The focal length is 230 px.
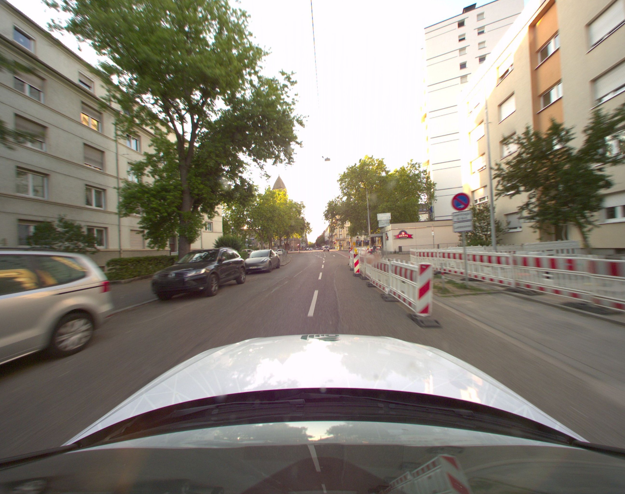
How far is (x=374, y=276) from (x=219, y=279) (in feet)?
19.0

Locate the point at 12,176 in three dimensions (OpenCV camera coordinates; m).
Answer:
(-17.08, -3.84, 13.14)

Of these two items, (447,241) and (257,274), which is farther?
(447,241)

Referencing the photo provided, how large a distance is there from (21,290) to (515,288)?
10439 mm

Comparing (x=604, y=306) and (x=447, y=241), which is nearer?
(x=604, y=306)

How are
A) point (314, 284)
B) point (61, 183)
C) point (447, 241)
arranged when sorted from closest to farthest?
point (314, 284), point (61, 183), point (447, 241)

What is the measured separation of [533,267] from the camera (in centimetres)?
614

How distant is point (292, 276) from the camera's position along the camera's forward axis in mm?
13178

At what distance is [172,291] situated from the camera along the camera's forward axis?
730cm

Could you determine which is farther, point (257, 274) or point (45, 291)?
point (257, 274)

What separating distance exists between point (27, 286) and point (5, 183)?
1630 centimetres

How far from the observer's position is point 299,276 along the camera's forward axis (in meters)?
12.7

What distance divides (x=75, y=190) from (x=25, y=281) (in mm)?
17244

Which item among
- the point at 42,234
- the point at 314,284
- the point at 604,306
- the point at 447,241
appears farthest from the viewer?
the point at 447,241

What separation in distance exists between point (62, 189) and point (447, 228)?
3955 centimetres

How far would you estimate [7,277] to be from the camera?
4.13 meters

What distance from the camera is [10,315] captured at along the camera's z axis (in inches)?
118

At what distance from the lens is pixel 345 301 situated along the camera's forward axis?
669 cm

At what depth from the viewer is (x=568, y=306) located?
5019 millimetres

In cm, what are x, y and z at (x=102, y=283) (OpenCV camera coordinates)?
(-391, 67, 425)

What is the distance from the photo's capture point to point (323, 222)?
178 ft

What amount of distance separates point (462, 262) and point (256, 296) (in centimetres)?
804

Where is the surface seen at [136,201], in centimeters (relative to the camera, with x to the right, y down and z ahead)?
(-992, -241, 1285)
